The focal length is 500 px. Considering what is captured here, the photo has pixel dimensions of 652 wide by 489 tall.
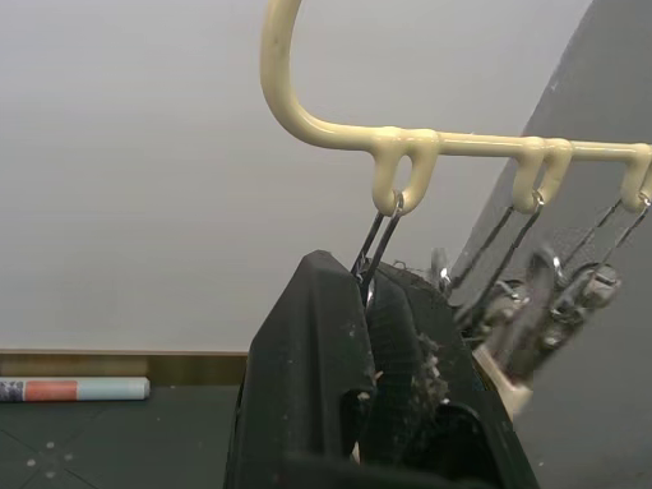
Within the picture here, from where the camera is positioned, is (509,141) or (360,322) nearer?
(360,322)

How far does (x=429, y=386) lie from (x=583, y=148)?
122 millimetres

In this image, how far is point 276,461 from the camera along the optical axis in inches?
2.41

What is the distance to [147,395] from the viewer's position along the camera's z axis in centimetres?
102.0

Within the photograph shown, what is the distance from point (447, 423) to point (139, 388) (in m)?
1.044

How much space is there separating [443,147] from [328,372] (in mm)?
82

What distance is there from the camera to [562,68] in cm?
92.0

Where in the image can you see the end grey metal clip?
(373, 253)

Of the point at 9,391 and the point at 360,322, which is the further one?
the point at 9,391

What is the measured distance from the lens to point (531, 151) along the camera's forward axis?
14.3 centimetres

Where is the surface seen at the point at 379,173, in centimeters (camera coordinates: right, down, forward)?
(1.2, -1.7, 11.9)

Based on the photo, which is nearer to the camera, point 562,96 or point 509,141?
point 509,141

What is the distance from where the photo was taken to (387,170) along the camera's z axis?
0.118 metres

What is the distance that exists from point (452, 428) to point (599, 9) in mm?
998

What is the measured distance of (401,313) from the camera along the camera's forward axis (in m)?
0.079

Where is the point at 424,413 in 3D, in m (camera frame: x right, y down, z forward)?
(0.012, 0.021, 0.064)

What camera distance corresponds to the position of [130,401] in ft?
3.317

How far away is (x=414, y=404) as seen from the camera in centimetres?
6.6
